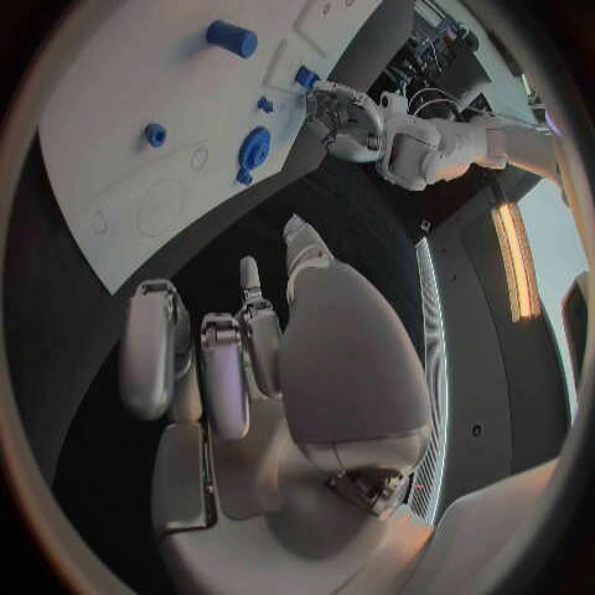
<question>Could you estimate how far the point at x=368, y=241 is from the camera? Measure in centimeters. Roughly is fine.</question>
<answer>Roughly 135 centimeters from the viewpoint.</answer>
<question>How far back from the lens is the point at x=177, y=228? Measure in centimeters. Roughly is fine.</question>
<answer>That's 19 centimeters.</answer>
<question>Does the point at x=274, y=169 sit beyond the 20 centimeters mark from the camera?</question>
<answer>Yes.</answer>
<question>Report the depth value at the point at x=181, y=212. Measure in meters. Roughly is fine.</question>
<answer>0.18 meters, roughly.</answer>
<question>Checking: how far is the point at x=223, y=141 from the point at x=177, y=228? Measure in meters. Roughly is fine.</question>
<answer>Looks like 0.11 meters.</answer>
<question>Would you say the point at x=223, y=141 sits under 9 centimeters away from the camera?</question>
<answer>No.</answer>
